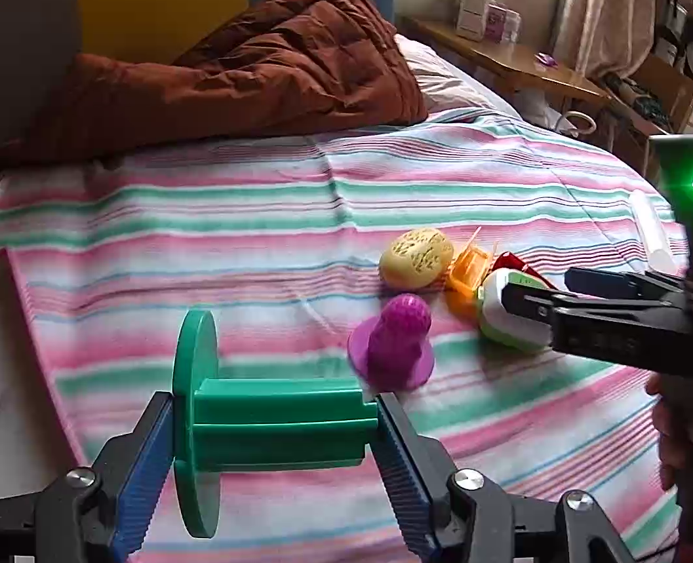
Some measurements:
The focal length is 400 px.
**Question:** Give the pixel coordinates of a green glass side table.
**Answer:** No green glass side table in view, so I can't say.

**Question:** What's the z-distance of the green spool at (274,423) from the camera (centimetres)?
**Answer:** 10.8cm

